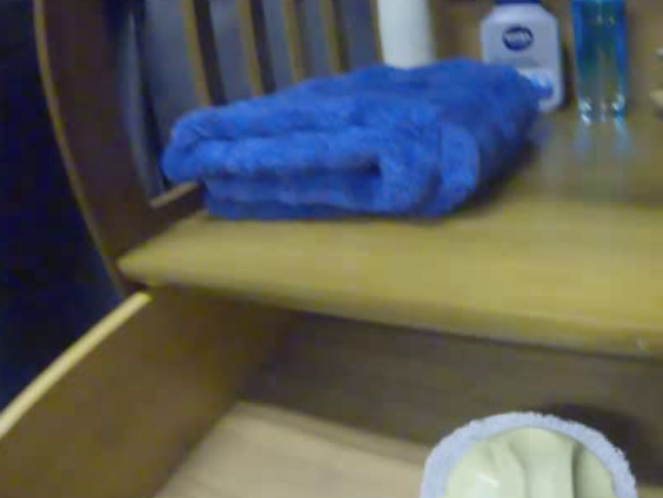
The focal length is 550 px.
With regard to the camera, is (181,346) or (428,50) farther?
(428,50)

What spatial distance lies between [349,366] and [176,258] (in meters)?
0.14

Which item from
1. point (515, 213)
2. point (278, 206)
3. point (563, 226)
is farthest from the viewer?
point (278, 206)

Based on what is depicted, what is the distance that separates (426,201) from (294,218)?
0.07 metres

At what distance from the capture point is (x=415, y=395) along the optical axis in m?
0.30

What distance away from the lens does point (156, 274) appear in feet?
0.88

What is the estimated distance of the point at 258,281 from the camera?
8.90 inches

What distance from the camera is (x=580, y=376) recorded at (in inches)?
10.60

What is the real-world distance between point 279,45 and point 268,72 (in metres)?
0.03

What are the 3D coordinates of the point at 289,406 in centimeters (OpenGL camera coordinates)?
(-3.0, -10.7, -32.5)

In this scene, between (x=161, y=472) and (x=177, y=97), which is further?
(x=177, y=97)

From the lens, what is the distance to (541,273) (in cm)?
17.3

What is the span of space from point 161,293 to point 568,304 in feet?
0.71

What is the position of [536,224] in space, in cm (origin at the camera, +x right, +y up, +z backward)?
(8.1, 1.2, -20.8)

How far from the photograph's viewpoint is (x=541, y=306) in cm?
15.5

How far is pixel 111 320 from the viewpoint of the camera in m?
0.28

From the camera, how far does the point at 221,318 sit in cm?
32.7
